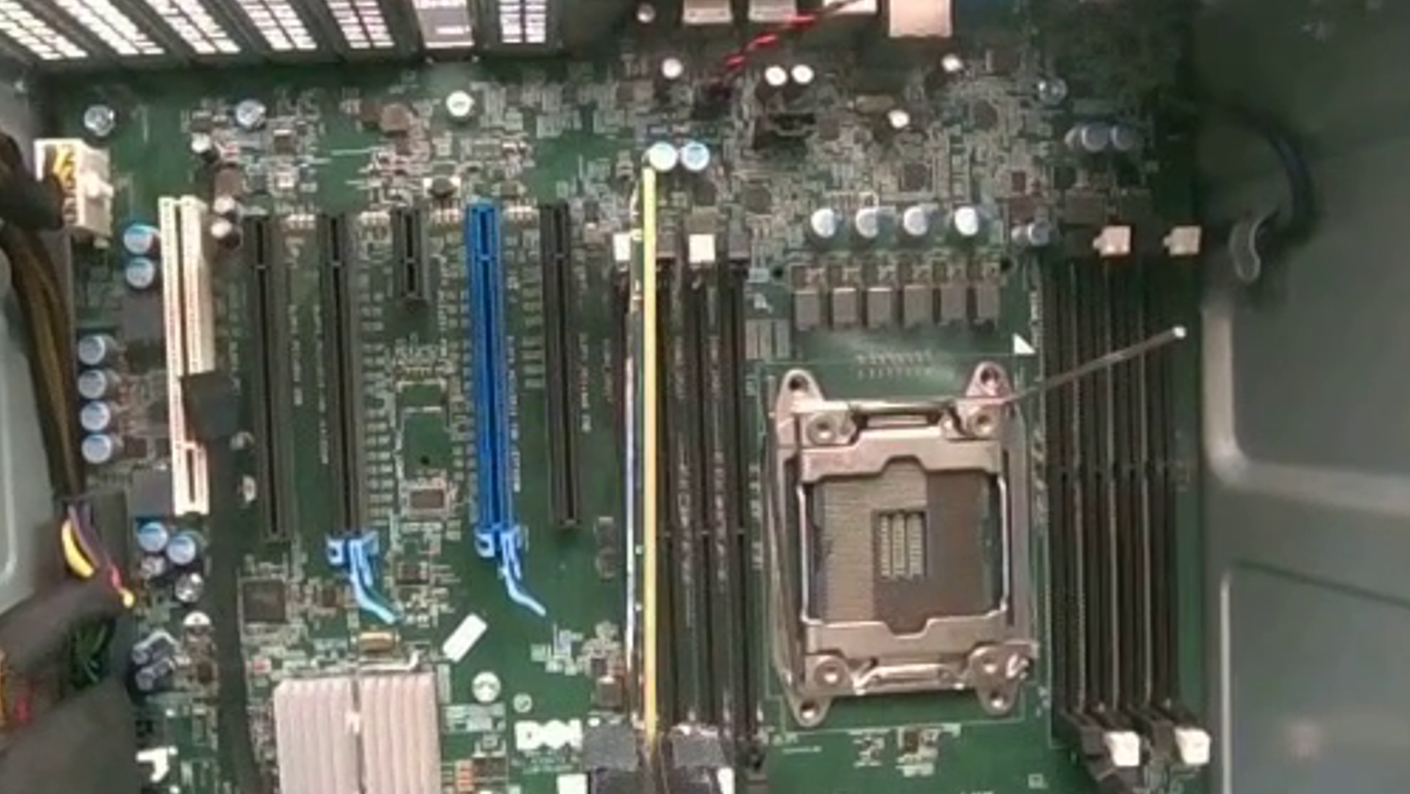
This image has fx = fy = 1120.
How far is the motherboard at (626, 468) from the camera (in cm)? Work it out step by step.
Real size ≈ 31.3 cm
Edges: (119, 496), (1194, 437)
Size in pixels = √((1194 - 119)² + (496 - 437)²) = 1077 px
Depth = focal length · real size / size in pixels = 1120 · 31.3 / 1077 = 32.5 cm
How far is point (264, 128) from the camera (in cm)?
31.4
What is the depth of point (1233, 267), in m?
0.316
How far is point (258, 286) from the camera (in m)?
0.306
